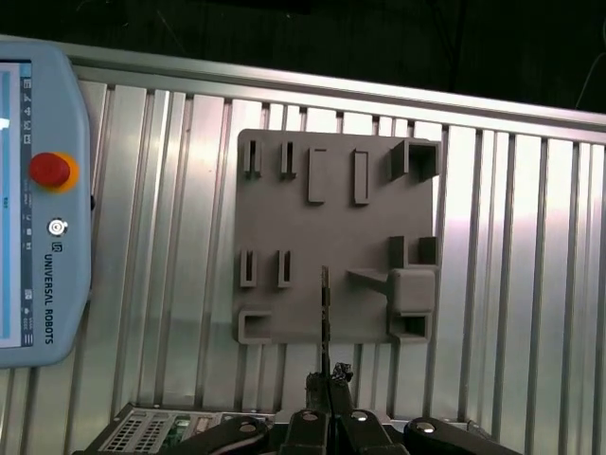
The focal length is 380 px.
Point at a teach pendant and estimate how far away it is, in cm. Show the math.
Pixel: (38, 209)
Edges: (45, 43), (45, 365)
Span in the image = 365 − 43 = 322 px
Real span ≈ 29.2 cm
Depth = focal length × real span ÷ span in the image = 380 × 29.2 ÷ 322 = 34.5 cm
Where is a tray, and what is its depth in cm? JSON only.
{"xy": [331, 238], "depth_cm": 38.5}
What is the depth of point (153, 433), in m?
0.310
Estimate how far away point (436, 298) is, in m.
0.400
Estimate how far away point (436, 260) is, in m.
0.358
